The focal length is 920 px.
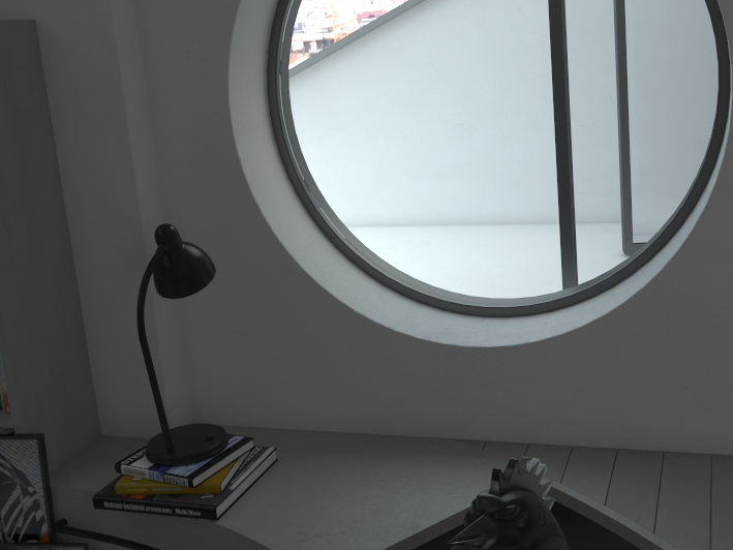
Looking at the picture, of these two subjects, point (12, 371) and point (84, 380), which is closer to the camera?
point (12, 371)

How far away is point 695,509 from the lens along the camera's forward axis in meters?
2.30

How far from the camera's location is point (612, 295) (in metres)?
2.71

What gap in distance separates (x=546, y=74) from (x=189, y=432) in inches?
816

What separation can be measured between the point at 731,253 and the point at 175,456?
1.62 metres

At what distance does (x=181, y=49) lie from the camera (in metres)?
2.83

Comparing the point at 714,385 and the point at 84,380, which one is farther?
the point at 84,380

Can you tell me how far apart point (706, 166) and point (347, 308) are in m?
1.16

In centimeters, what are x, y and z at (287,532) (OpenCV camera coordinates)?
(-20, 66, 241)

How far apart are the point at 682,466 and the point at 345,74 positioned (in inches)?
836

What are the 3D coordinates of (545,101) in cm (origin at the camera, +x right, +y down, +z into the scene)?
(443, -429, 2227)

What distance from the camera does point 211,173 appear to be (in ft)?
9.53

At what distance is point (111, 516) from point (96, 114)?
120cm

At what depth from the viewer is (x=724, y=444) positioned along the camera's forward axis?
100 inches

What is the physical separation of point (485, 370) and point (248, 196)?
91cm

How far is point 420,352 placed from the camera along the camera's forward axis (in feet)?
9.22

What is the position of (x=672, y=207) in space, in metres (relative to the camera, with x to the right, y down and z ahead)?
(15.98, -3.52, 46.82)

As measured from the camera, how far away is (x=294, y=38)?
33.5 meters

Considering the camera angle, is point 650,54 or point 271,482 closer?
point 271,482

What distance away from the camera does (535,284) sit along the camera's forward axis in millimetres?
21354

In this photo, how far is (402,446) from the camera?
284cm

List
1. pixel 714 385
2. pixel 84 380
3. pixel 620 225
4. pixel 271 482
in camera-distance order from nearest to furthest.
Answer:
pixel 714 385, pixel 271 482, pixel 84 380, pixel 620 225

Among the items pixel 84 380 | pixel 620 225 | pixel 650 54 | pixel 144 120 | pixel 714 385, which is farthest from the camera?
pixel 650 54
